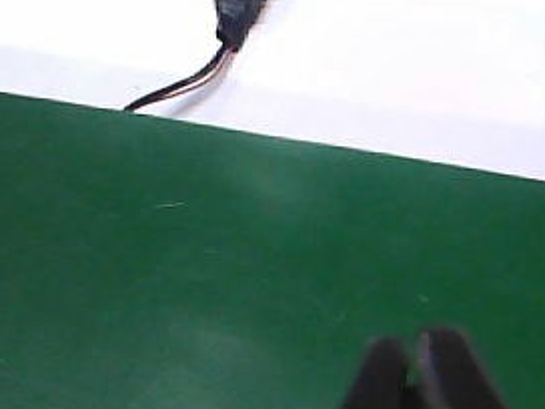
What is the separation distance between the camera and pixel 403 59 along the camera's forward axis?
1.477 ft

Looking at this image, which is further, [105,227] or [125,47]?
[125,47]

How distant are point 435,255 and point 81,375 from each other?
11.6 centimetres

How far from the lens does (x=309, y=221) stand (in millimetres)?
333

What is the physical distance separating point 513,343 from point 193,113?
0.669 feet

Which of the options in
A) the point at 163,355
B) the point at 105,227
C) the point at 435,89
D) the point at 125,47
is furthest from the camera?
the point at 125,47

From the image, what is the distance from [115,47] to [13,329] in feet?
0.61

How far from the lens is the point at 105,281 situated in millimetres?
334

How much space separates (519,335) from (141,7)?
10.79 inches

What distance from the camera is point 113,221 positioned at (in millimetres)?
346

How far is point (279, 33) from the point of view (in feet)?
1.54

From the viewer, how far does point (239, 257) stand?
1.085 feet

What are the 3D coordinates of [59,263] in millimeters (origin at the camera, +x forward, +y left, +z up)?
(340, 69, -19)

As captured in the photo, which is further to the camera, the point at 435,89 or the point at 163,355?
the point at 435,89

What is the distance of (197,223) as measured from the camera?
1.115ft

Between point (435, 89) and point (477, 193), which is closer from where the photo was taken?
point (477, 193)

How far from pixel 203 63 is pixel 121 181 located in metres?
0.13

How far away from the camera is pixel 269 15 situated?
0.48 meters

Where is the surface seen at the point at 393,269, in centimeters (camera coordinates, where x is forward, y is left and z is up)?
(31.8, -3.9, -2.1)

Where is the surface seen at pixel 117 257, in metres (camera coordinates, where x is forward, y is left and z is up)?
(0.338, 0.050, -0.017)

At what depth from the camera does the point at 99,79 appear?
1.537ft

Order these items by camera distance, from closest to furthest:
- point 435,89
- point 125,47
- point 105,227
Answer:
point 105,227 < point 435,89 < point 125,47
